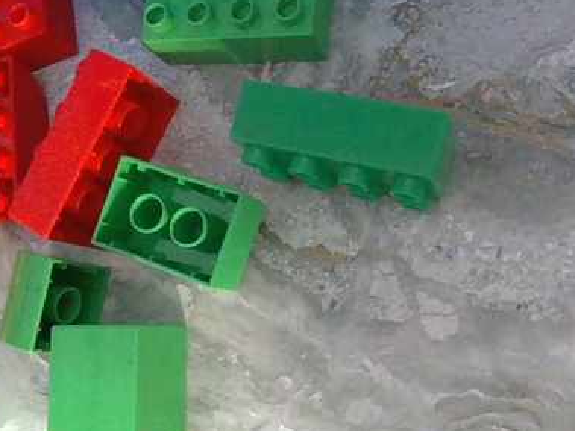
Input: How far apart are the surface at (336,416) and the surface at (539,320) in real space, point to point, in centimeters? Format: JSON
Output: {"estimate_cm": 7.0}
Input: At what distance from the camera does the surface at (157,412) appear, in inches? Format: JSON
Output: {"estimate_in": 7.3}
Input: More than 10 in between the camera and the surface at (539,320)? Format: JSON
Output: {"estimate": false}
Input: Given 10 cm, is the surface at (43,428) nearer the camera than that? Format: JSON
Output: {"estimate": false}
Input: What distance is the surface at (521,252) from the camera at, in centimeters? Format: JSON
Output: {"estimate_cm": 17.8}
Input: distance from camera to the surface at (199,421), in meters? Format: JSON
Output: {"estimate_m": 0.202}
